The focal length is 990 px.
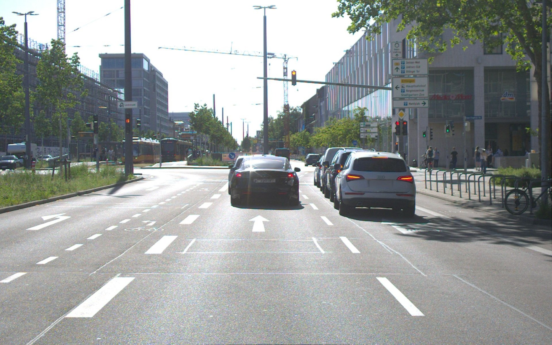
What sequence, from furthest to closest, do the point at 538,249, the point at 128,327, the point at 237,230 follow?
the point at 237,230 > the point at 538,249 > the point at 128,327

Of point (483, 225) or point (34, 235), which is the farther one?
point (483, 225)

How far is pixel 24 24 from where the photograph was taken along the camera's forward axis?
97.9 feet

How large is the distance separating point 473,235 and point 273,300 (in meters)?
9.95

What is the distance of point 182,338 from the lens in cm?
817

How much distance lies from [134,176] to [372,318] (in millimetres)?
38965

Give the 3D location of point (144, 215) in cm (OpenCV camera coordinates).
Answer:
(-306, 110, 2331)

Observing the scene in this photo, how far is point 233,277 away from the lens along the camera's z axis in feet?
40.1

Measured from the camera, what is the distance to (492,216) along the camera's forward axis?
25.6 m

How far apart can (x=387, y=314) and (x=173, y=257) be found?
5.87 meters

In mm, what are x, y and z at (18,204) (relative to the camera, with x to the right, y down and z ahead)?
(-6482, 885, 24957)

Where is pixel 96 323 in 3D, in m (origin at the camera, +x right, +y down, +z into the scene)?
(-1.60, 1.38, 8.86)

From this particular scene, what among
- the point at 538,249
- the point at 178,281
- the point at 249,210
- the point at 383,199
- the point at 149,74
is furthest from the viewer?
the point at 149,74

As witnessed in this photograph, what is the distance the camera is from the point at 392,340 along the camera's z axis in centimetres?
814

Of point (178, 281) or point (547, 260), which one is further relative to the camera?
point (547, 260)

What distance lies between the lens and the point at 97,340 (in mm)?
8046

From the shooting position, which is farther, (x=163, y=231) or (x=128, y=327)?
(x=163, y=231)

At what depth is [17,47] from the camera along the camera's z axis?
1153 inches

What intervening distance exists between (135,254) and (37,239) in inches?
108

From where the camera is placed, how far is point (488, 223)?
23170mm

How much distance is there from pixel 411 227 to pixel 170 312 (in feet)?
39.3

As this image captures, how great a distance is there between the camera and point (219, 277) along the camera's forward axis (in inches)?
480

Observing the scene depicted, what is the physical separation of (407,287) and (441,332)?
295cm
